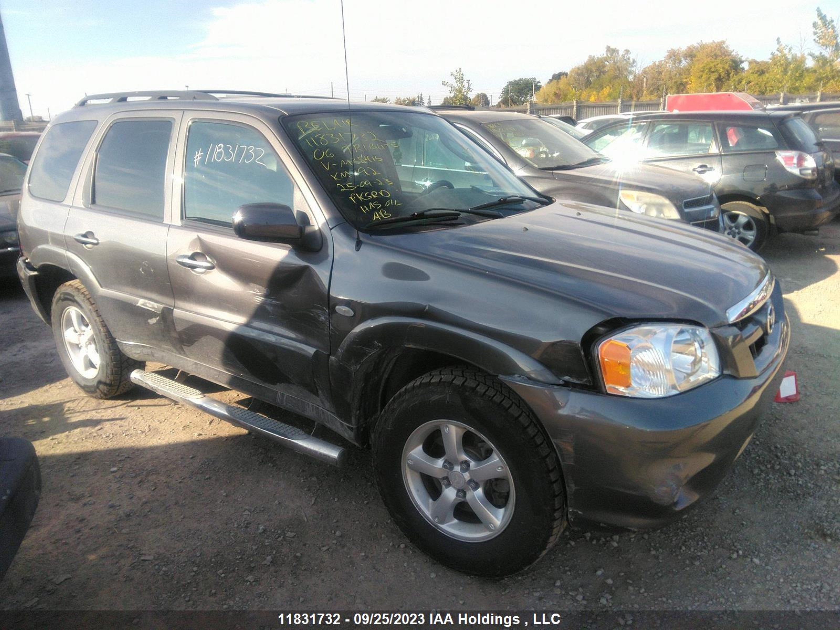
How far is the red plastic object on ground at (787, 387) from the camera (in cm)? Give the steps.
Edge pixels: (788, 370), (788, 403)
True size ≈ 19.0 cm
Apparent size = 403 - 370 = 33 px
Focal length ≈ 630 px
Distance from the camera = focal length · true size / apparent size = 630 · 19.0 / 33 = 362.7 cm
